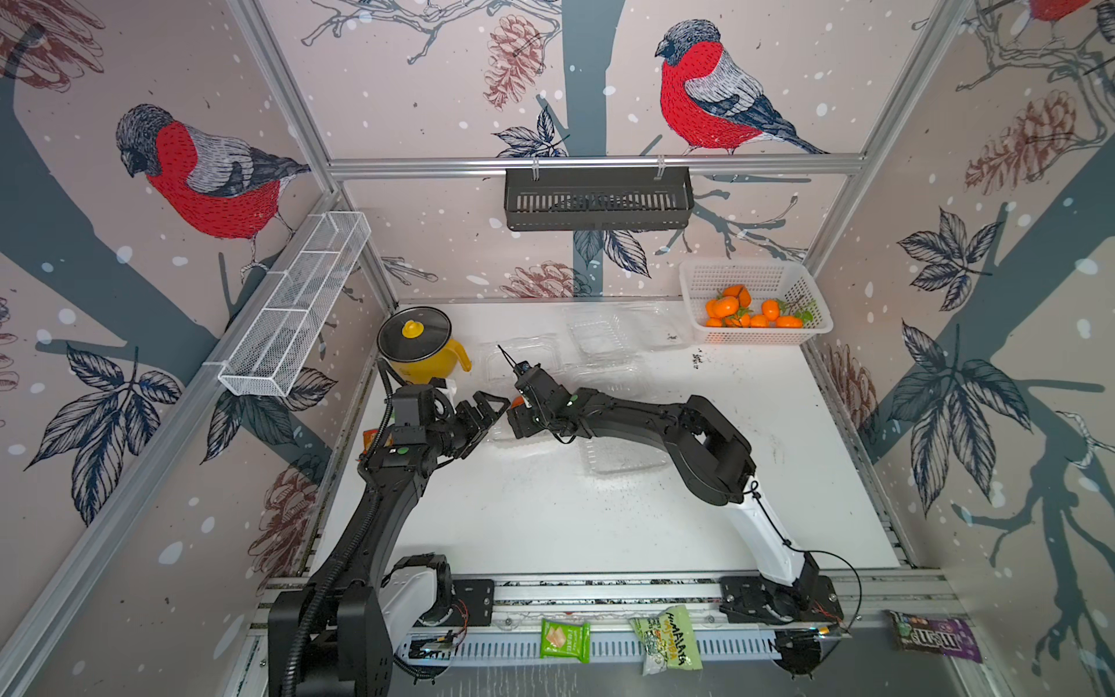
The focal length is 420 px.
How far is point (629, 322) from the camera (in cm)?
116.9
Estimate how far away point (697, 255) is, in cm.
117.3
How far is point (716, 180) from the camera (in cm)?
100.6
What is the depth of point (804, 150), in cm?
94.9
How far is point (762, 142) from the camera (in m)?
0.935
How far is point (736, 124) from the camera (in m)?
0.913
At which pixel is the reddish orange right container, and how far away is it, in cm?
(741, 292), 114.3 cm
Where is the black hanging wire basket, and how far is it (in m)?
(651, 197), 0.956 m
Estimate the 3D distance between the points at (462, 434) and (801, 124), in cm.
94.3
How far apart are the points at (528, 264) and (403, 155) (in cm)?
41.1
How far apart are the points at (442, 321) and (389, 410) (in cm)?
41.5
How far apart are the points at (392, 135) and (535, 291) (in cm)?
54.1
